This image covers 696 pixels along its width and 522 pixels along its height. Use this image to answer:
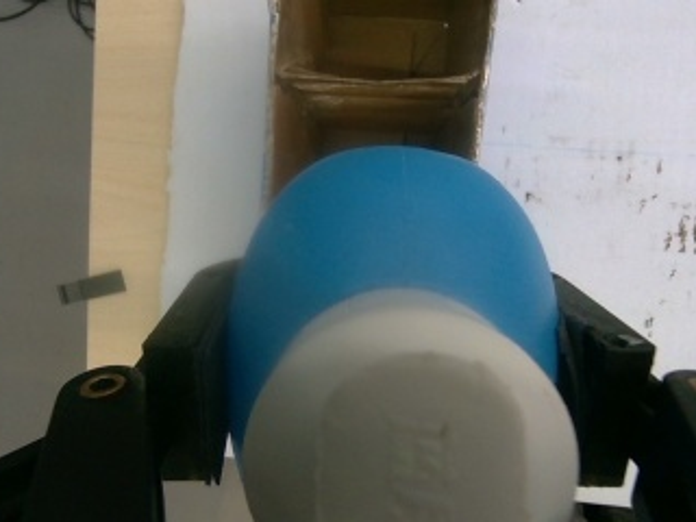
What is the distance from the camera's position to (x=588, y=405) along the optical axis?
0.08 meters

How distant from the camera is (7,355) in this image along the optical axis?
1114 mm

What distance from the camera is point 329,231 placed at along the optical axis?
0.08 metres

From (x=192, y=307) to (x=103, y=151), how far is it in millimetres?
407

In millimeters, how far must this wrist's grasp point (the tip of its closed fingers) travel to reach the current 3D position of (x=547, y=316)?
44

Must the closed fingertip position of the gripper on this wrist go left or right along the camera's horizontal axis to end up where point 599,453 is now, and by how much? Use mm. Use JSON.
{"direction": "right", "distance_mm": 37}

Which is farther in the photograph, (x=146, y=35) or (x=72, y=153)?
(x=72, y=153)

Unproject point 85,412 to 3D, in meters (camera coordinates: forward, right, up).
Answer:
(0.061, -0.035, -0.020)

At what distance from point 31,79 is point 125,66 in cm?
86.6

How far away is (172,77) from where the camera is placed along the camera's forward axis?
40.7 cm

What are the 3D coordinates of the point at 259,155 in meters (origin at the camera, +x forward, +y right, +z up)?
(0.403, -0.076, 0.091)

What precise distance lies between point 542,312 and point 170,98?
0.41 metres

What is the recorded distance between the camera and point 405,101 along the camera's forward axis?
0.27m

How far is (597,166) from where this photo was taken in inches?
15.33

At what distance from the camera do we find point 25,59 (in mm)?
1046

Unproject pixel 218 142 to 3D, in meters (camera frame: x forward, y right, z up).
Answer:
(0.404, -0.112, 0.103)

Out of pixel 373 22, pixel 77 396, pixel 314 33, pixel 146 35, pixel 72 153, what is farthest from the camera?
pixel 72 153

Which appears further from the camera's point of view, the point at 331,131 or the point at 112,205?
the point at 112,205

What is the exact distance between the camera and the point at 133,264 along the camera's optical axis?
0.43m

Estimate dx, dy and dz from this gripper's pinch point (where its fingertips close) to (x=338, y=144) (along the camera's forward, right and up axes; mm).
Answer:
(276, -12, 104)

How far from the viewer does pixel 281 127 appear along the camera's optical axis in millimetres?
247

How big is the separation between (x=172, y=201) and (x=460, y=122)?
264 millimetres

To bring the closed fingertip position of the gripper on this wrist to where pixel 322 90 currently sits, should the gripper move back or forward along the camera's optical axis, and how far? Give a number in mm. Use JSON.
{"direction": "forward", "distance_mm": 151}

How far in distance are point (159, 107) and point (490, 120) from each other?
284 millimetres

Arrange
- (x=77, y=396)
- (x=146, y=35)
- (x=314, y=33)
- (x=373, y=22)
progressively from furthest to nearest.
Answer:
(x=146, y=35) > (x=373, y=22) > (x=314, y=33) > (x=77, y=396)

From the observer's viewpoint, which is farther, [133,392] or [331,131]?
[331,131]

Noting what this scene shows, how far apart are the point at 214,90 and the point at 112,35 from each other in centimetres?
11.3
